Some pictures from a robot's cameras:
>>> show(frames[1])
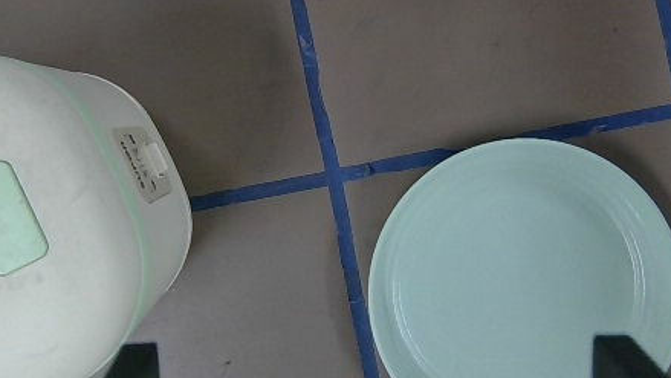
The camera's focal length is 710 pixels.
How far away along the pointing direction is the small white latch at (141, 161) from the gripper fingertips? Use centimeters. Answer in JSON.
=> {"estimate_cm": 22.5}
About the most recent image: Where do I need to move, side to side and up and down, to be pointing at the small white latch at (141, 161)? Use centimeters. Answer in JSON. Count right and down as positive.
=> {"right_cm": -10.9, "down_cm": -0.2}
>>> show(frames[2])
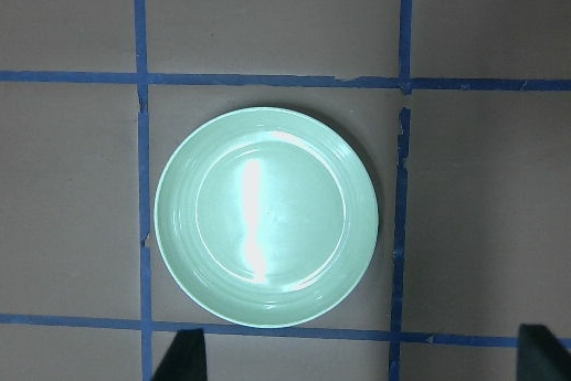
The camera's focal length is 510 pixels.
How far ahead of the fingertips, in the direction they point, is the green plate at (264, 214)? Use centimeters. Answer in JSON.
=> {"estimate_cm": 32.0}
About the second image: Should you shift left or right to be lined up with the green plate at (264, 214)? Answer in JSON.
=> {"estimate": "left"}
